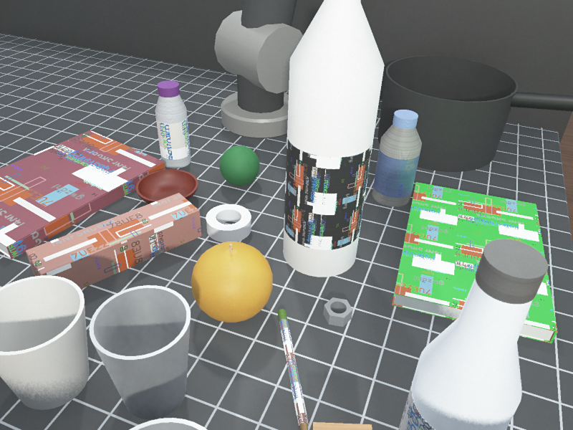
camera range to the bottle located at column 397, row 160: 64.6 cm.
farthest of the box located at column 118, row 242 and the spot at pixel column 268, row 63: The spot at pixel column 268, row 63.
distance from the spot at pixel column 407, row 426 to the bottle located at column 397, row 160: 38.7 cm.
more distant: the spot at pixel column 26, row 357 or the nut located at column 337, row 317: The nut located at column 337, row 317.
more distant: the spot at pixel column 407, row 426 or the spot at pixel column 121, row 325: The spot at pixel column 121, row 325.
